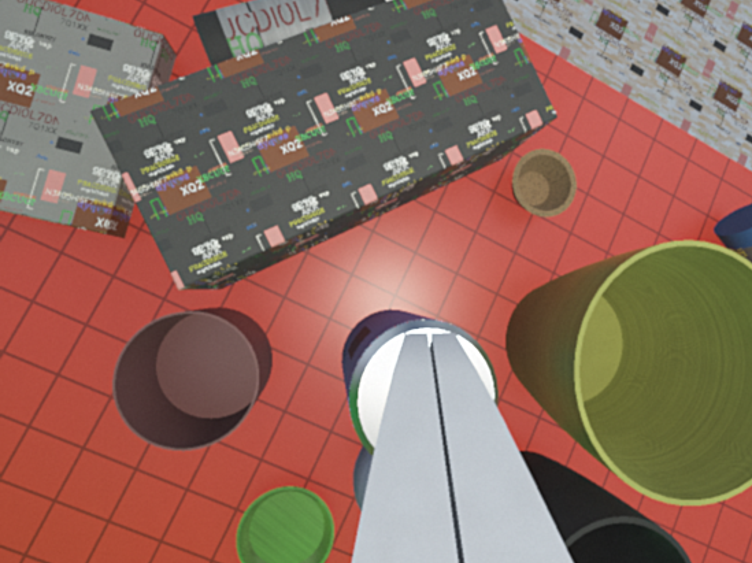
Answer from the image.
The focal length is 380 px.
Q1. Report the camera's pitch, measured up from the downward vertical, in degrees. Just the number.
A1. 7

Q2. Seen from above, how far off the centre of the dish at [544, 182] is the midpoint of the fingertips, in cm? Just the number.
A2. 16.3

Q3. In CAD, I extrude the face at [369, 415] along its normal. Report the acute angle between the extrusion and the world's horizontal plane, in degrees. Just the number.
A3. 90

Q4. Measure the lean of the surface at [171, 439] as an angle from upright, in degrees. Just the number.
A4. 0

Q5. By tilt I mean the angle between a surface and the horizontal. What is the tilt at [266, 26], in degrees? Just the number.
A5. 12

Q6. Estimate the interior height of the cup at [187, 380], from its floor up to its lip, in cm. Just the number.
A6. 5.1

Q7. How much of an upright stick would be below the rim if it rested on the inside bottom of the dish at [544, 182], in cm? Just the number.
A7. 1.7

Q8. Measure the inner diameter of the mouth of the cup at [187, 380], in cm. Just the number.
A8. 7.5

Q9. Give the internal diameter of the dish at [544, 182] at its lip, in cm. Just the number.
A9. 4.3

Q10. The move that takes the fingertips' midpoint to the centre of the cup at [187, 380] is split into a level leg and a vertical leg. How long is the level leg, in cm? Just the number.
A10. 11.7

